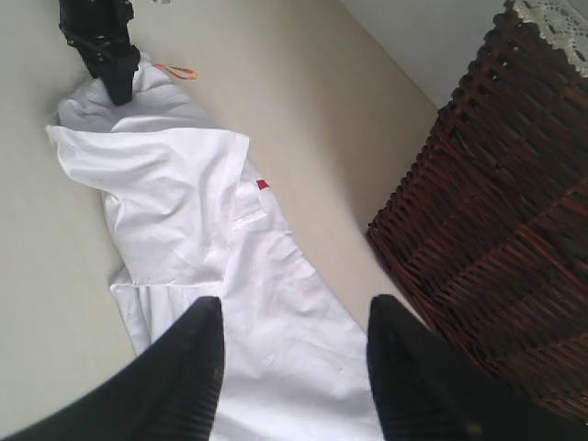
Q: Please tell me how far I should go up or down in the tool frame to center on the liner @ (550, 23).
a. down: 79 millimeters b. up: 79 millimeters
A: b
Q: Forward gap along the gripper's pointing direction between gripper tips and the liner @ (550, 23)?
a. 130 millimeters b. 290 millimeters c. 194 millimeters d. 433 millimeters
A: c
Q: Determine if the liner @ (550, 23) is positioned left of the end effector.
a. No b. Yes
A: a
